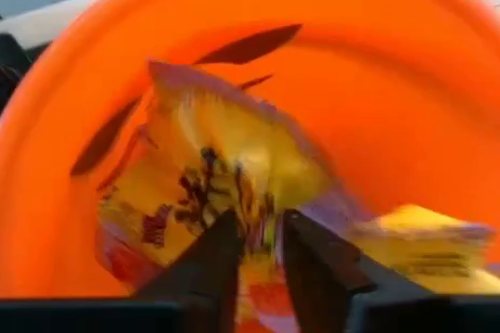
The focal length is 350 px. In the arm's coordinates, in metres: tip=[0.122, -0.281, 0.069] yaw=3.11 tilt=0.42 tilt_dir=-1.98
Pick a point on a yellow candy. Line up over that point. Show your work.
Yellow candy: pixel (226, 175)
Going straight down, the gripper lands at: (265, 224)
Error right in the image ≈ -0.013 m
Error up in the image ≈ 0.016 m
Image right, in the arm's axes = (cos(yaw), sin(yaw)) = (cos(3.11), sin(3.11)) = (-1.000, 0.032)
Image up, in the arm's axes = (-sin(yaw), cos(yaw)) = (-0.032, -1.000)
Move = error right × image right + error up × image up = -0.013 × (-1.000, 0.032) + 0.016 × (-0.032, -1.000) = (0.012, -0.016) m
New position = tip + move = (0.122, -0.281) + (0.012, -0.016) = (0.134, -0.297) m
Distance to move = √(0.012² + (-0.016)²) = 0.02000 m
Lined up already (within 0.02 m)? 0.02000 ≥ 0.02, so no
